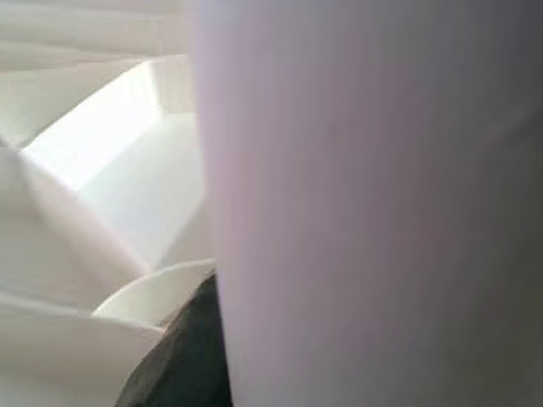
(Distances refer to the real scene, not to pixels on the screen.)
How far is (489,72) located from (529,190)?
0.035 ft

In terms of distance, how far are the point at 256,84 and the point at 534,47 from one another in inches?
0.88

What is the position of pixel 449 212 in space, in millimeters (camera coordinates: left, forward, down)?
(-15, 45, 1)

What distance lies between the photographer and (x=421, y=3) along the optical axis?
40 millimetres

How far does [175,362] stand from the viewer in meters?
0.065

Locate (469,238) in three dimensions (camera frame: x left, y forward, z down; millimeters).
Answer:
(-17, 46, 3)

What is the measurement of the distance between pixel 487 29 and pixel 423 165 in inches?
0.46

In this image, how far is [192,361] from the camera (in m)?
0.065

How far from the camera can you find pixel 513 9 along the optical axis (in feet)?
0.124

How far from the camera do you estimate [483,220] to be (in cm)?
4.5

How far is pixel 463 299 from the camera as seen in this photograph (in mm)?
48

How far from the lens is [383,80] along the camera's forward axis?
43 millimetres

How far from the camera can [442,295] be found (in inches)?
1.91

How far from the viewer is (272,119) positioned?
1.86 inches

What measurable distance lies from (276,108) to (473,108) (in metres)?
0.016

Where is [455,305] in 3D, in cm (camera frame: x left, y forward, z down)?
(-1.7, 4.9, 0.9)
